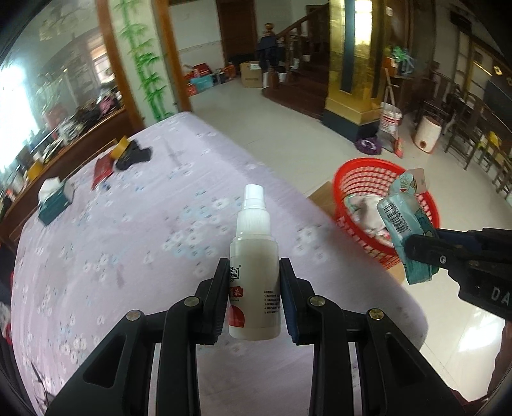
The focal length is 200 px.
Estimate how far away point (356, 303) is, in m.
0.193
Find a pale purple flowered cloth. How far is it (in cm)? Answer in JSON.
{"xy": [137, 242], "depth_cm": 29.0}
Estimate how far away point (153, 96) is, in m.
0.778
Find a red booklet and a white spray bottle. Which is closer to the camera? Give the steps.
Red booklet: at (104, 165), depth ≈ 44.6 cm
White spray bottle: at (255, 299), depth ≈ 9.4 cm
Comparison: 9.4 < 44.6
Closer to the camera: white spray bottle
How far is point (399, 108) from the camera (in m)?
1.654
